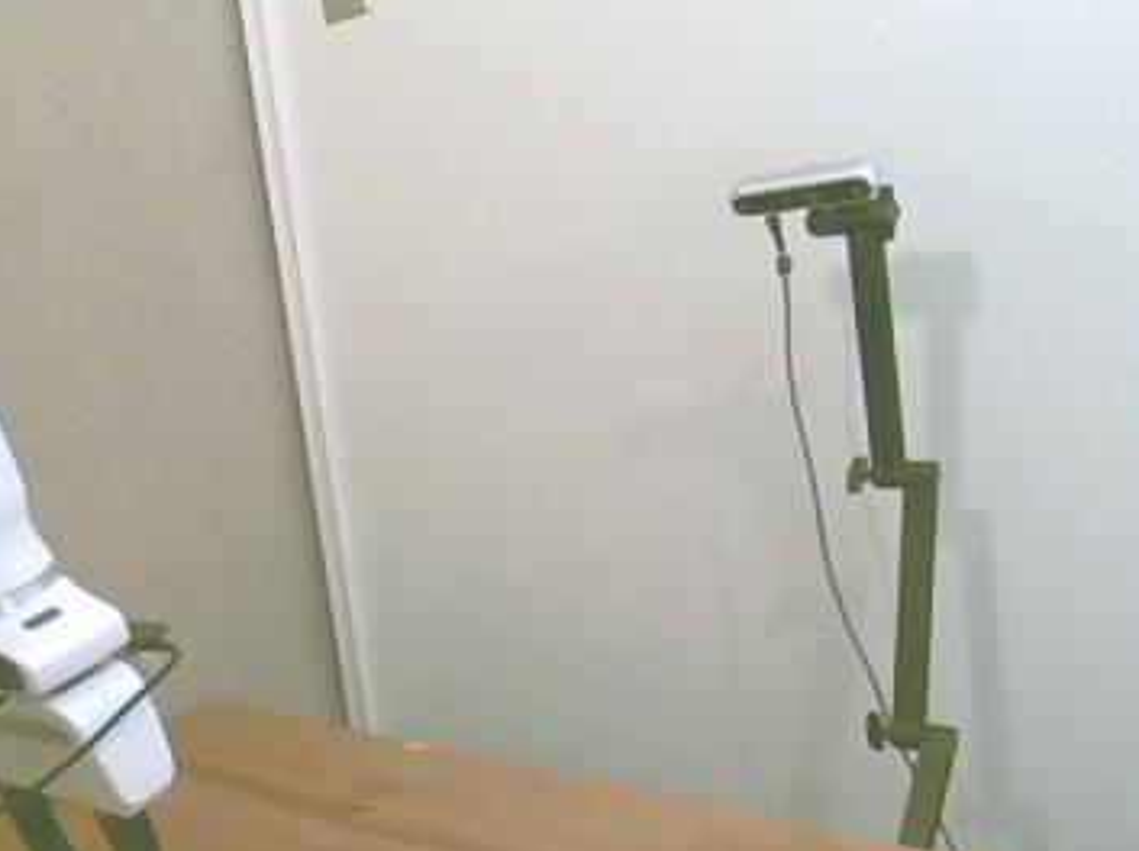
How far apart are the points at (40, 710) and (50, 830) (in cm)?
12.8
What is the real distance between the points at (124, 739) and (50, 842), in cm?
16.5
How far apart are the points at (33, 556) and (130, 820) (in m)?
0.159
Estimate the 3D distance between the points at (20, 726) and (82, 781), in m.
0.055
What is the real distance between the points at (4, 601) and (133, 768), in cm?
11.4
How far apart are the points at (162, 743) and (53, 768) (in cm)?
7.5
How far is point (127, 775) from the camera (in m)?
0.674
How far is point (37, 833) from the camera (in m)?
0.793
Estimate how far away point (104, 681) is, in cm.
67.5
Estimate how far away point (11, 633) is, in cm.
67.3
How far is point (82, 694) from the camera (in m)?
0.666
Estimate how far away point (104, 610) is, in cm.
68.7
